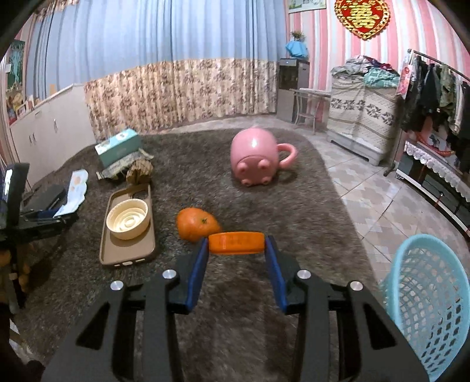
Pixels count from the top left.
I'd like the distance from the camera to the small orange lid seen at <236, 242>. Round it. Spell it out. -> eleven centimetres
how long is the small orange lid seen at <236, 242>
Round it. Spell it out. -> four centimetres
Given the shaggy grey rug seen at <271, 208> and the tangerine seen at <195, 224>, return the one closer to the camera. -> the tangerine
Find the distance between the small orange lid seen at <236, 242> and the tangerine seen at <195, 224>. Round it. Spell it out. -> eight centimetres
